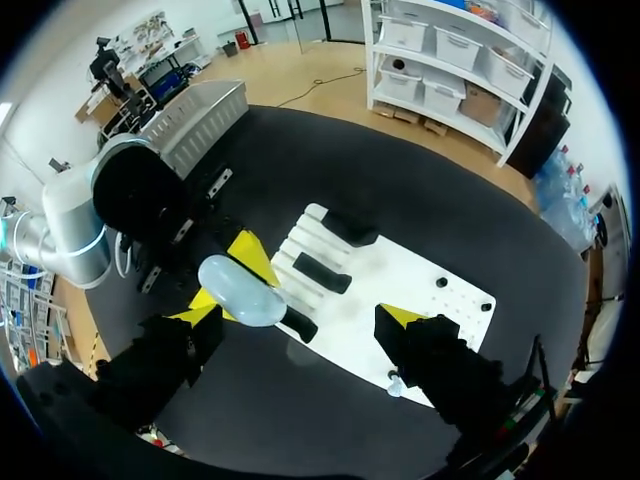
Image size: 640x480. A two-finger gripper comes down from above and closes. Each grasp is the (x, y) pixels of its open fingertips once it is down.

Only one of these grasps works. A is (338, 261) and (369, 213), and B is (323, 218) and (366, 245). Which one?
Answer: A

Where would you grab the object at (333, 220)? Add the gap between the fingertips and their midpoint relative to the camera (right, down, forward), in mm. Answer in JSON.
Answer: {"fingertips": [[339, 250], [358, 218]], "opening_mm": 47, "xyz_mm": [50, 1, 247]}

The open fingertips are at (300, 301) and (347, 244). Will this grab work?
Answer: No

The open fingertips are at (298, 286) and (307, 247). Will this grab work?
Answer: No

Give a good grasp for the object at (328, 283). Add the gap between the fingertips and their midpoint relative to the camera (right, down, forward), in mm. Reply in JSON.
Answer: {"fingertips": [[292, 256], [358, 289]], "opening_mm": 85, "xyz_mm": [19, 44, 235]}

